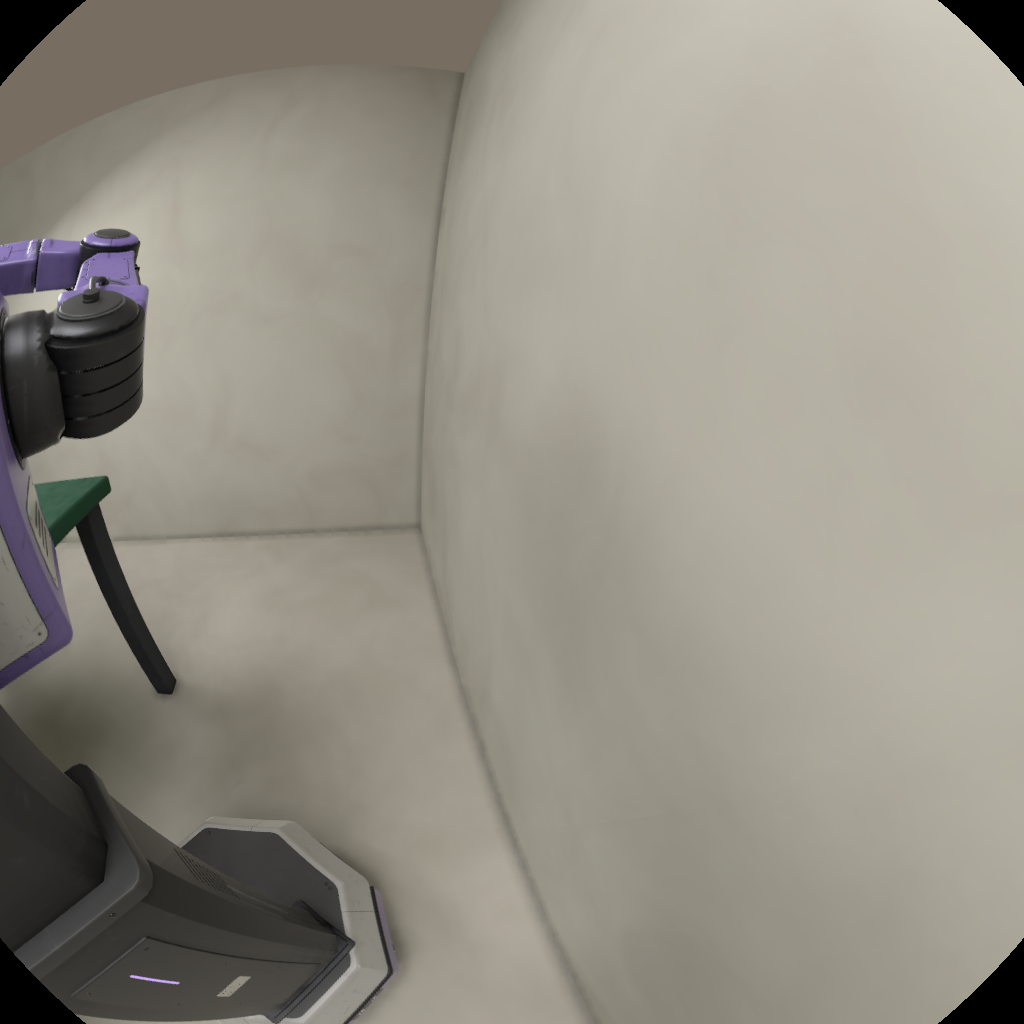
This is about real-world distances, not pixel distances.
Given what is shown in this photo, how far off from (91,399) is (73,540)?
8.714ft

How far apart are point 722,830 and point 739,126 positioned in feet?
1.783

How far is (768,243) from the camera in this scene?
0.180 metres

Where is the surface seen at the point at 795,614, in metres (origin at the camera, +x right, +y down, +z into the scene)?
(0.171, 0.062, 0.194)

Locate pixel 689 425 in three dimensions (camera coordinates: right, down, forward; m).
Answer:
(0.135, -0.066, 0.281)

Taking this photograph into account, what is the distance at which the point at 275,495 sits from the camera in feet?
5.818

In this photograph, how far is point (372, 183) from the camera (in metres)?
1.251

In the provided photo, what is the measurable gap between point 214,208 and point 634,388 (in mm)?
1989

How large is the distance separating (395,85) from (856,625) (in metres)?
2.264

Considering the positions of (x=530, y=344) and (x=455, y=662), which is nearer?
(x=530, y=344)

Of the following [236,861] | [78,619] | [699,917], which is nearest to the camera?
[699,917]

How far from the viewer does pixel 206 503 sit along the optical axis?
1.652 metres

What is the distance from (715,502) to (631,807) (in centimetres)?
34.2

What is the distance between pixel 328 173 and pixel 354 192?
0.535 feet

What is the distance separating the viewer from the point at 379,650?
131.9 cm

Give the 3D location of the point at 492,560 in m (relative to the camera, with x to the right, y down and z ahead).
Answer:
(-0.040, 0.099, 0.813)

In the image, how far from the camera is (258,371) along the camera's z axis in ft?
4.871

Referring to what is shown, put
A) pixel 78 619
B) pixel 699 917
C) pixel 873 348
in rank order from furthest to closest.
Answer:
pixel 78 619 → pixel 699 917 → pixel 873 348

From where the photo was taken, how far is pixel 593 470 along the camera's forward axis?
1.388 ft

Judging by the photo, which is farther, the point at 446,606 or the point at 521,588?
the point at 446,606

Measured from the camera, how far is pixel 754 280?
199mm

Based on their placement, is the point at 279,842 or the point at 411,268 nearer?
the point at 279,842

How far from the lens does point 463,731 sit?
107.5 cm
